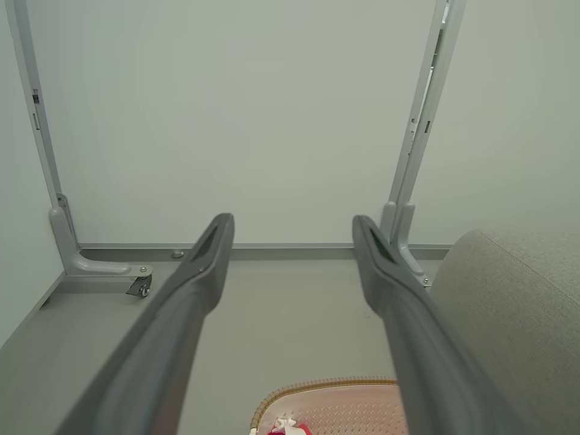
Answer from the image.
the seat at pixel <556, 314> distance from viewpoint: 43.5 cm
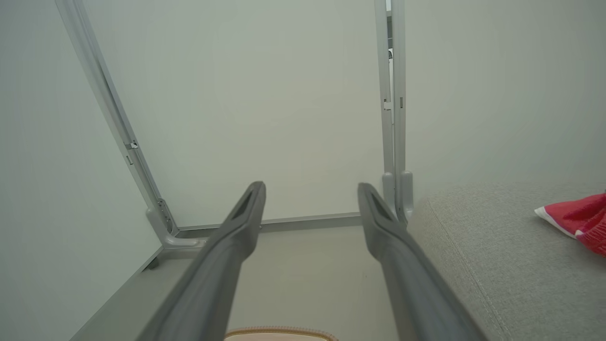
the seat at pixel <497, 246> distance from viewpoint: 31.2 cm
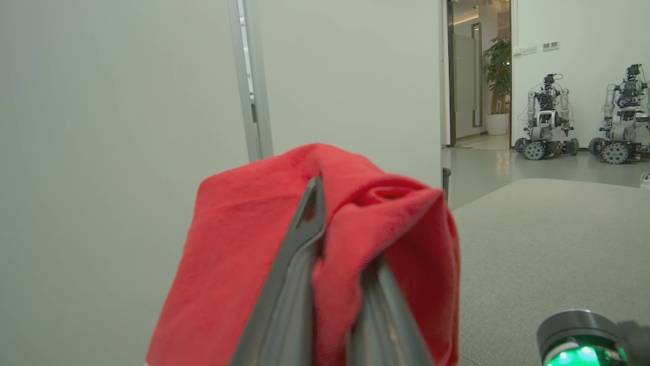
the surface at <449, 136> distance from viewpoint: 442.4 cm
